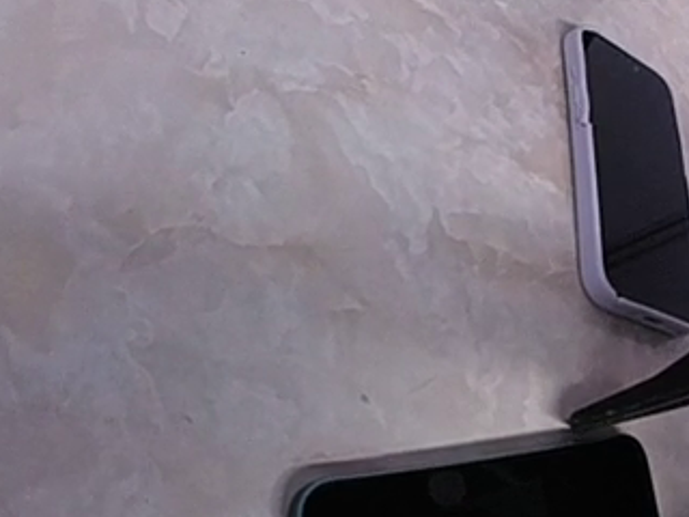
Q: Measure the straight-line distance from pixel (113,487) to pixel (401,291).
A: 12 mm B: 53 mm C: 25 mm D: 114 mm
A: D
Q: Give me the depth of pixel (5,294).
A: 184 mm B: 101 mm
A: A
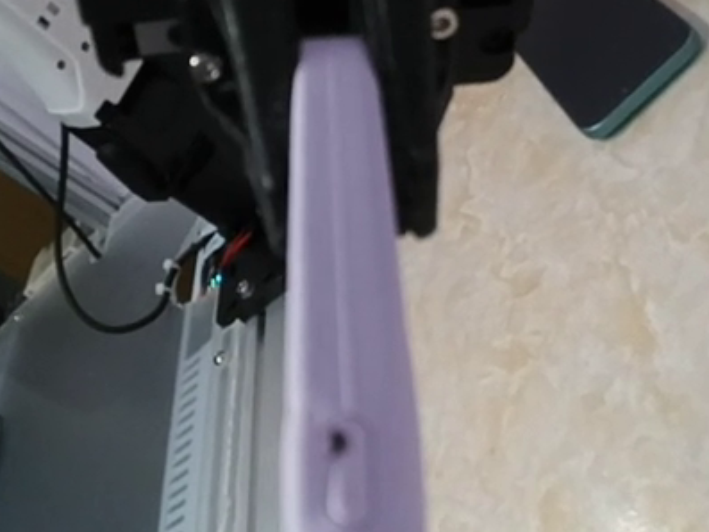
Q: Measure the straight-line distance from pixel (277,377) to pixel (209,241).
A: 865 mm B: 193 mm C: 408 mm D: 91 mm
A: B
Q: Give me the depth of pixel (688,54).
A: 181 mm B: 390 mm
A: B
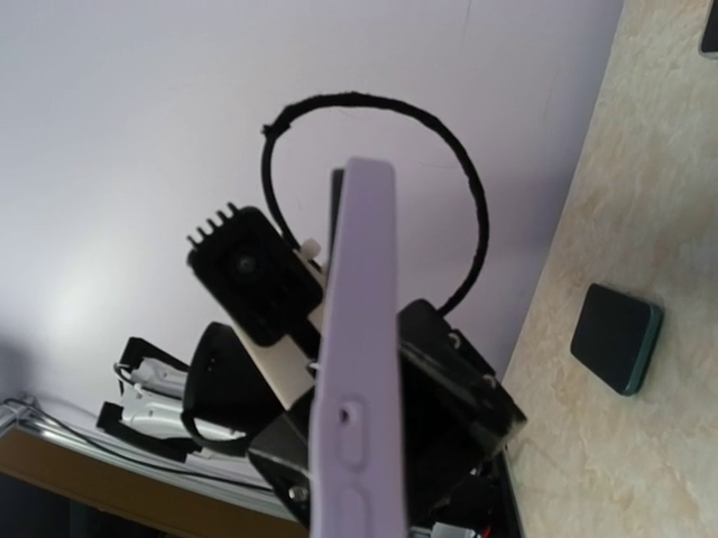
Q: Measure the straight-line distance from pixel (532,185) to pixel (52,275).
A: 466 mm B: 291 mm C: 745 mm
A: C
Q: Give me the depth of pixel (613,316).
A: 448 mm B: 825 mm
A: A
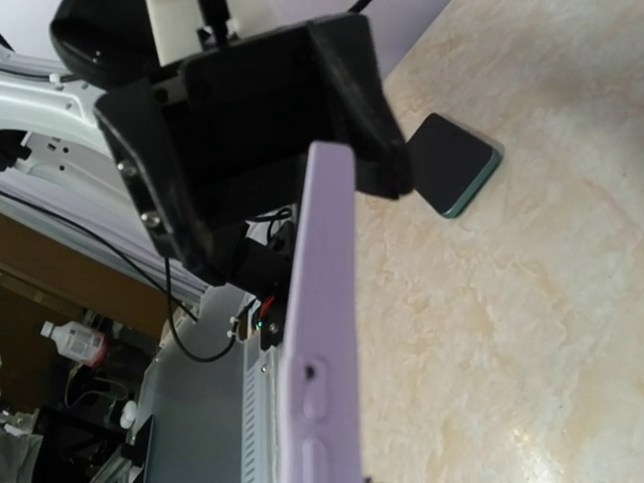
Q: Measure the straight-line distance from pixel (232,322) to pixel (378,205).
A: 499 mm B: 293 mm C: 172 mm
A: B
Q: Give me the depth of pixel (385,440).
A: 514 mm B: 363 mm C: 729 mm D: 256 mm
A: B
